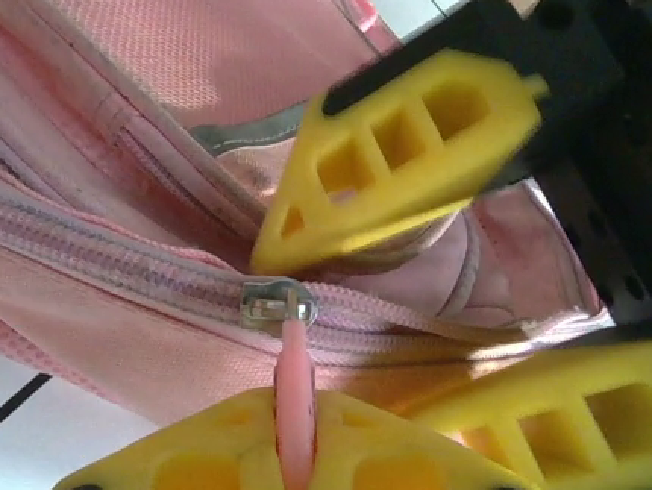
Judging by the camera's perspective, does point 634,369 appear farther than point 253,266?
No

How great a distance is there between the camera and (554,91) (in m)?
0.107

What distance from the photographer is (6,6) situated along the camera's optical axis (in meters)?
0.131

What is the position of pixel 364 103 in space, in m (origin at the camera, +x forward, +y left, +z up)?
(0.115, -0.007, 0.027)

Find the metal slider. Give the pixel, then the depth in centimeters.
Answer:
[276, 299], 9.9 centimeters

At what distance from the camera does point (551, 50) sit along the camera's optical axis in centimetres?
10.8

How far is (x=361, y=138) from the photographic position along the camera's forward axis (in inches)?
4.55

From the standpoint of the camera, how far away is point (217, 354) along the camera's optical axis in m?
0.113

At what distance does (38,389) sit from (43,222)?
0.126 meters

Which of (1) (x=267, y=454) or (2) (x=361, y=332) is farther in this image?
(2) (x=361, y=332)

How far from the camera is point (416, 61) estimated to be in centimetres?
11.3

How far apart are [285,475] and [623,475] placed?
0.196 feet

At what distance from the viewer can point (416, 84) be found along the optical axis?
0.368ft

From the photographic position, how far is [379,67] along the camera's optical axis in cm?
11.5

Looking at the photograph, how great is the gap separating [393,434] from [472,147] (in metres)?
0.055

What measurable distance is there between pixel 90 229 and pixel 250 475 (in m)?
0.052

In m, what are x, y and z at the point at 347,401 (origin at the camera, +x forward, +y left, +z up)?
(0.089, -0.003, -0.023)

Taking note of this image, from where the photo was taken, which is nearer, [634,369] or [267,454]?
[267,454]
